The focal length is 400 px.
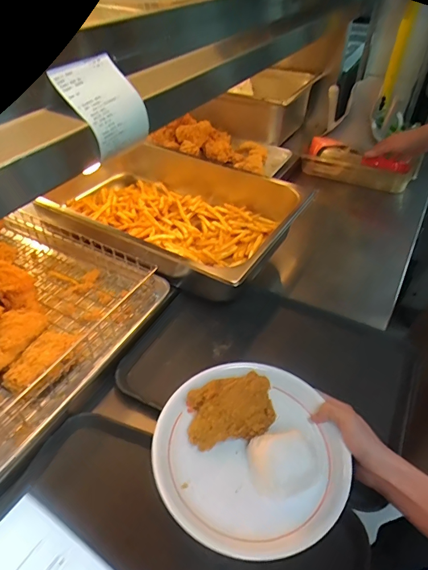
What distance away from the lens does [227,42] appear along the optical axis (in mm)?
791

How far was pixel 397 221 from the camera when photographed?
1104 millimetres

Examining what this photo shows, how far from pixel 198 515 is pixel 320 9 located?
112.2 cm

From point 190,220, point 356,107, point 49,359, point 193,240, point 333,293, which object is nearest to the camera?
point 49,359

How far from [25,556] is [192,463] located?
0.788 ft

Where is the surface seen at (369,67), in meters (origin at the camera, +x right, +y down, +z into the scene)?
(0.403, -0.563, 1.023)

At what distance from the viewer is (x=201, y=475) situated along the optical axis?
0.45 metres

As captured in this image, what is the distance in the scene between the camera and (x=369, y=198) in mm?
1084

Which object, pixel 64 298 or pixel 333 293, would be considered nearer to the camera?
pixel 64 298

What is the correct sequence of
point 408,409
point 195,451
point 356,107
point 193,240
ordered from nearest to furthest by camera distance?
point 195,451 → point 408,409 → point 193,240 → point 356,107

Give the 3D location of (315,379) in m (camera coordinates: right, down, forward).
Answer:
(0.174, 0.162, 0.682)

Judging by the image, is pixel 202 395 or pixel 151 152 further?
pixel 151 152

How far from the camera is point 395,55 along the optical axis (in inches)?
37.54

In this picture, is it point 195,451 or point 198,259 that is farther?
point 198,259

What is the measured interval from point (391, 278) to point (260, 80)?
76.9 centimetres

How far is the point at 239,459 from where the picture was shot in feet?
1.53

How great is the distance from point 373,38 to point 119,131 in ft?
2.82

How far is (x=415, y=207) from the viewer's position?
1.05 meters

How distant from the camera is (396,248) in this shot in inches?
47.80

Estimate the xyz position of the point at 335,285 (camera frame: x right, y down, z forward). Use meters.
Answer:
(0.480, 0.003, 1.562)

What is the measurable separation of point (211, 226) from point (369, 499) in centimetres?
55.0

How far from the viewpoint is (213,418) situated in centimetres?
46.0

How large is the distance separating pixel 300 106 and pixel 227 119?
0.25 meters
